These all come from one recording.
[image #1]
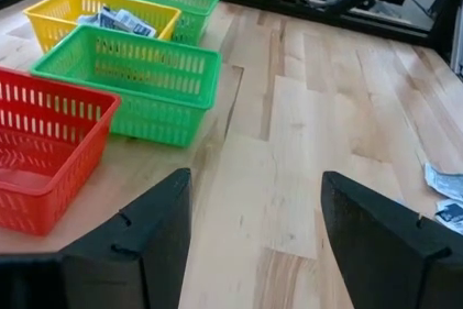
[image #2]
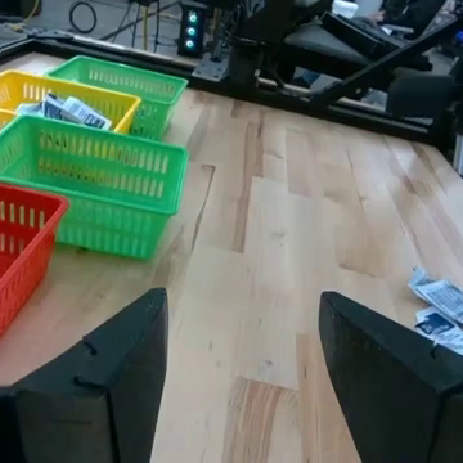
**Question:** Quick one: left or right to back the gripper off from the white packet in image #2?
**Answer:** left

